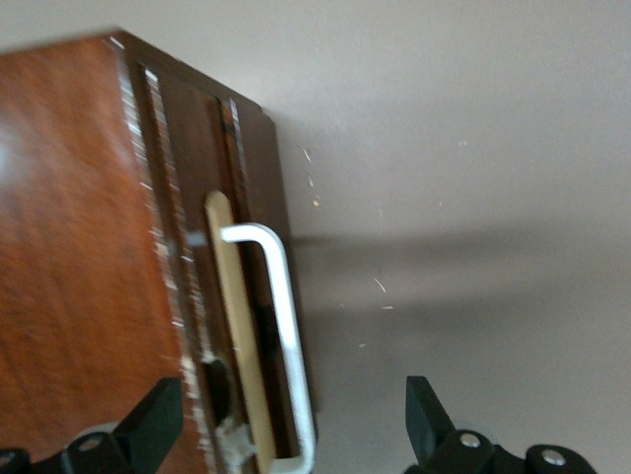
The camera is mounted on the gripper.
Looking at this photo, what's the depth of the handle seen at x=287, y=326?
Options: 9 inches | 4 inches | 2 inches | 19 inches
9 inches

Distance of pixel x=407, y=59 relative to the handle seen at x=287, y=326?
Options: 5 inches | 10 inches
10 inches

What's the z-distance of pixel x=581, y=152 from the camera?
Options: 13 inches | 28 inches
13 inches

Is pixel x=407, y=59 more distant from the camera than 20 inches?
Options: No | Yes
No

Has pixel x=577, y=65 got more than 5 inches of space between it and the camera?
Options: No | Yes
Yes

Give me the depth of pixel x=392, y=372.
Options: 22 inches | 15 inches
15 inches

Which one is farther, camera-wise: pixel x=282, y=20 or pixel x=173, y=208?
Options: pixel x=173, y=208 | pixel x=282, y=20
pixel x=282, y=20

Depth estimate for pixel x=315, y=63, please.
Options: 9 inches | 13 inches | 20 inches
13 inches

